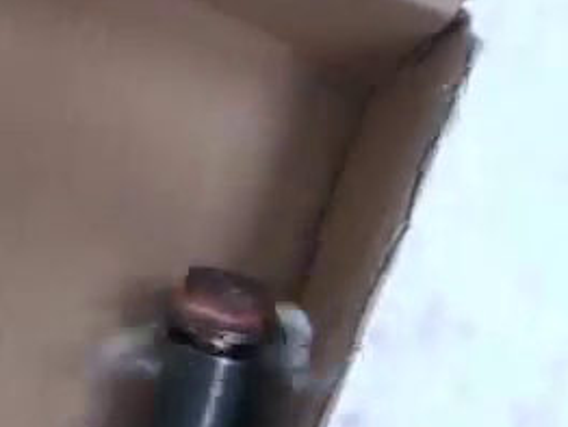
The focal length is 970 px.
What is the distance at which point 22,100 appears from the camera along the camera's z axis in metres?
0.186

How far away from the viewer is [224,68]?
19.4 cm

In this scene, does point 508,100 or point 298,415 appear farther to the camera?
point 508,100

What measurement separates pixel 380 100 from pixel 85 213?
0.060 metres

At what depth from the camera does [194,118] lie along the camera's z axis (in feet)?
0.631

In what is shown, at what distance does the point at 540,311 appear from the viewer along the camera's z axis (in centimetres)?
20.5

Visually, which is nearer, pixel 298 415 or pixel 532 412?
pixel 298 415

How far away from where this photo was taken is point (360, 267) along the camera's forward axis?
0.164 m

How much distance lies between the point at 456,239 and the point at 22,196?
8.7 centimetres

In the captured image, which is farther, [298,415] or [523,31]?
[523,31]

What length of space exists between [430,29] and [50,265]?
81mm

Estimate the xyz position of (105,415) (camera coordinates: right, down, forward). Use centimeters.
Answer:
(-3.5, 3.9, 18.6)

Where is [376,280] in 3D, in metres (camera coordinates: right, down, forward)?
(0.014, 0.011, 0.156)

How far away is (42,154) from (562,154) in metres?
0.104

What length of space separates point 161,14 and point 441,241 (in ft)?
0.234

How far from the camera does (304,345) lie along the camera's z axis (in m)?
0.172

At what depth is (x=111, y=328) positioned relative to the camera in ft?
0.615

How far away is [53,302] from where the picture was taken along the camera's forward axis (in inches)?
7.31

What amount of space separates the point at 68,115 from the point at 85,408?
2.24 inches

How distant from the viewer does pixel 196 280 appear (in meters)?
0.178

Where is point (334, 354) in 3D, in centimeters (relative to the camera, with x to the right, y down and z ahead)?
(0.8, 2.3, 15.8)
